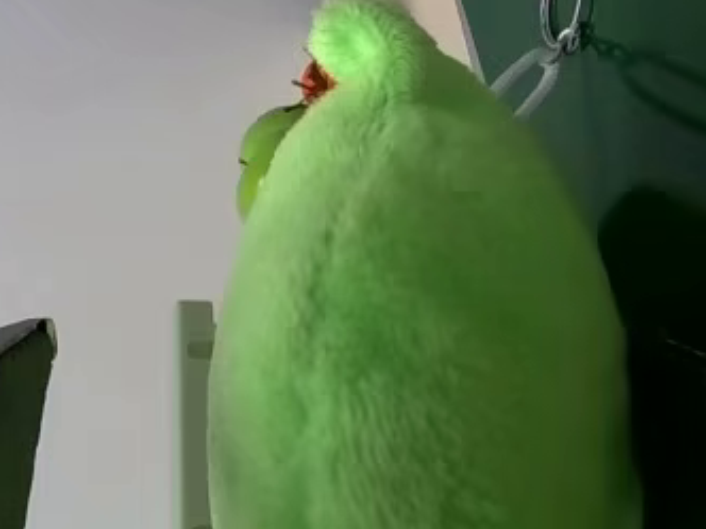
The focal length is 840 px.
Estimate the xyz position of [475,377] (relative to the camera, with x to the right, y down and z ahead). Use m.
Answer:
(0.011, 0.010, 0.077)

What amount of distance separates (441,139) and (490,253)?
0.01 meters

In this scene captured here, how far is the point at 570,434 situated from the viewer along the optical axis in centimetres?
8.2

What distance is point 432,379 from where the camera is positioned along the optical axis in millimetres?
76

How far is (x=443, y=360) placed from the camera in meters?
0.08

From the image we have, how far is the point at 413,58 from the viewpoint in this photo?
0.316 ft

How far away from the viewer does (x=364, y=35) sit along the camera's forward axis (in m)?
0.10

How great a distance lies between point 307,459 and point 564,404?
0.99 inches

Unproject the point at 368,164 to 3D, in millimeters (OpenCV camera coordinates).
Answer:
(1, -10, 85)

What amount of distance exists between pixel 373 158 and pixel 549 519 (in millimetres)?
39

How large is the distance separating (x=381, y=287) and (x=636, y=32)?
7.6cm

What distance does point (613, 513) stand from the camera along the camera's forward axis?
0.09 meters

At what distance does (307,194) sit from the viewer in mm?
86

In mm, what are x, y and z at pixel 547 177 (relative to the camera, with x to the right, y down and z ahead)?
(21, -9, 95)

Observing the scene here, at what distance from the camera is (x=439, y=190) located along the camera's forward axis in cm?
8.5

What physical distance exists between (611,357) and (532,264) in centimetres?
1.4

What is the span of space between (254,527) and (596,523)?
0.03m

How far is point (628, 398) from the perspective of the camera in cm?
9.1
